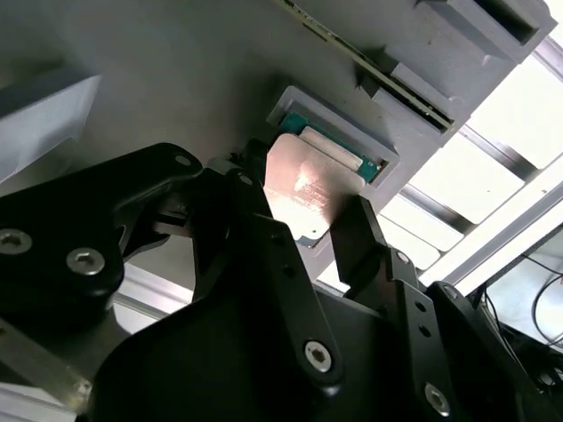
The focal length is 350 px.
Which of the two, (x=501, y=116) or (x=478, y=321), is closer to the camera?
(x=478, y=321)

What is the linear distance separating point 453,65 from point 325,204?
2.96 inches

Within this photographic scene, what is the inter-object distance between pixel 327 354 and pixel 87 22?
0.483ft

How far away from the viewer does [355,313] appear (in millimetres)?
87

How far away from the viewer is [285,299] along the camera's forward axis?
2.80 inches

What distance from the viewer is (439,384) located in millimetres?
70

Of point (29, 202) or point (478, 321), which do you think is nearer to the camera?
point (29, 202)

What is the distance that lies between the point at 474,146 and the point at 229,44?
0.395 ft

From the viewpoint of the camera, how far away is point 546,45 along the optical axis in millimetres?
142

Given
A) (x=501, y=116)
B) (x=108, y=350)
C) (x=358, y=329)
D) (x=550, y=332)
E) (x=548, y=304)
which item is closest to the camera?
(x=108, y=350)

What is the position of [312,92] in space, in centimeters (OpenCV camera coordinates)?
(1.3, -4.9, 14.5)

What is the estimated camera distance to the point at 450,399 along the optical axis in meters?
0.068

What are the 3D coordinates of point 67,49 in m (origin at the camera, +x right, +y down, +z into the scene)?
(-0.086, -0.065, 0.139)

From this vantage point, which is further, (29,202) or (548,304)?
(548,304)

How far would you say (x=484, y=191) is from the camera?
0.588ft

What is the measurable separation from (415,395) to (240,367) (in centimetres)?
3.2

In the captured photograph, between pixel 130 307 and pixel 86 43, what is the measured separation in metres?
0.161

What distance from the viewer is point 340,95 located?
147 mm

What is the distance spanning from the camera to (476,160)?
0.557ft

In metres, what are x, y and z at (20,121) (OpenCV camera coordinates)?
(-0.082, -0.028, 0.109)

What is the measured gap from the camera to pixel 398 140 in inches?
6.17

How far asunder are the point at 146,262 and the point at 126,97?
9.4 centimetres

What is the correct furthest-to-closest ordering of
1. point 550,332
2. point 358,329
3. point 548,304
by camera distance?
point 550,332 > point 548,304 > point 358,329
